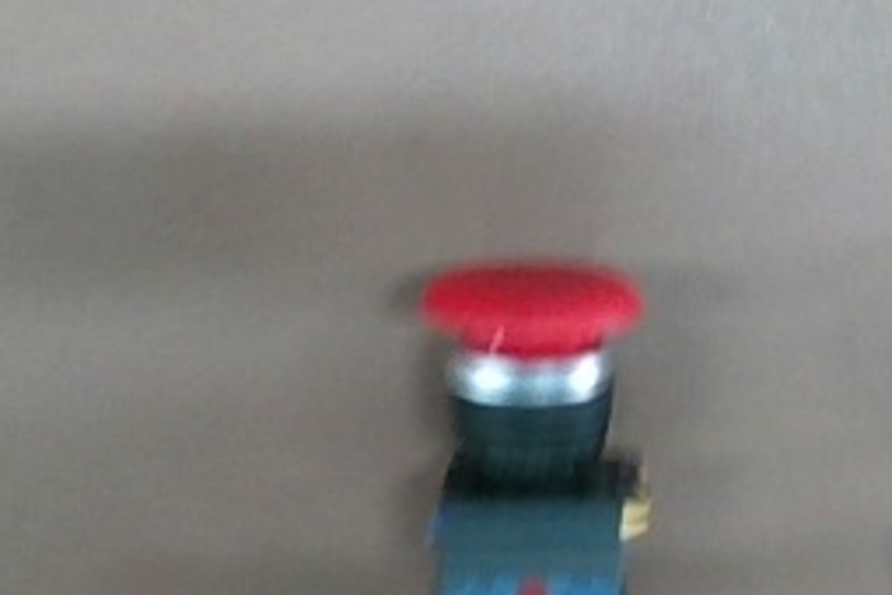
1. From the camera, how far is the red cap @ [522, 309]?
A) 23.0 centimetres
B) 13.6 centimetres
A) 23.0 centimetres
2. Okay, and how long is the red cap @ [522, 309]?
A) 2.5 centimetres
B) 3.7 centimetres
B) 3.7 centimetres
